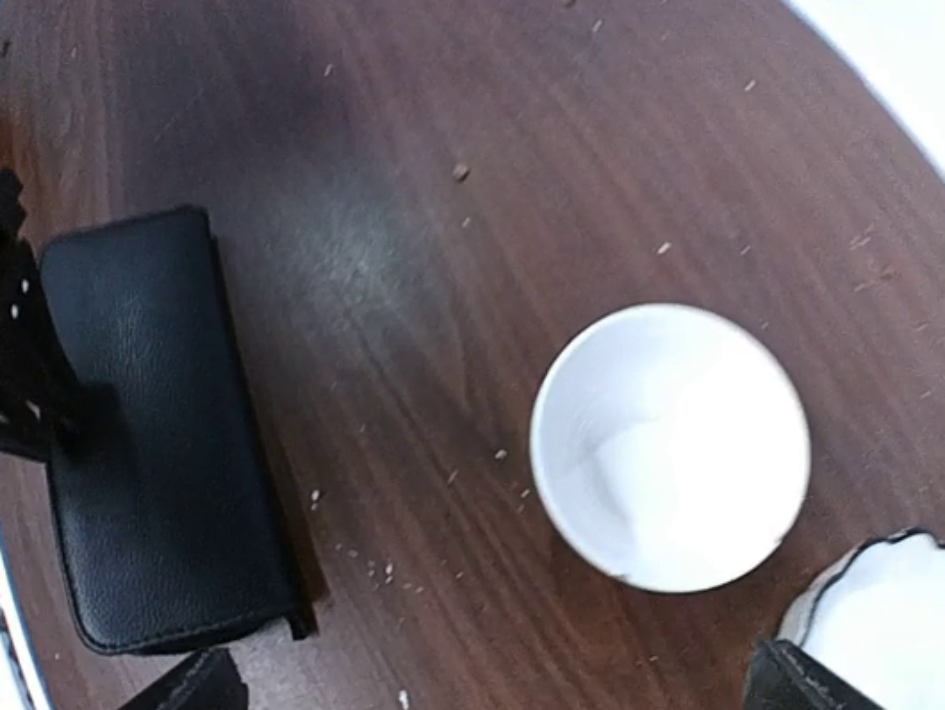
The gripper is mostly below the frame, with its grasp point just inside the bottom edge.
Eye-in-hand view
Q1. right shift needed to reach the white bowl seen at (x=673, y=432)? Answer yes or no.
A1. Yes.

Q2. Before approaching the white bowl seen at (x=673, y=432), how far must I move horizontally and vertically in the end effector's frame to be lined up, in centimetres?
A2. right by 8.8, then down by 5.6

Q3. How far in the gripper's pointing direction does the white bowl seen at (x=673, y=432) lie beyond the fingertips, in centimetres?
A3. 18.4

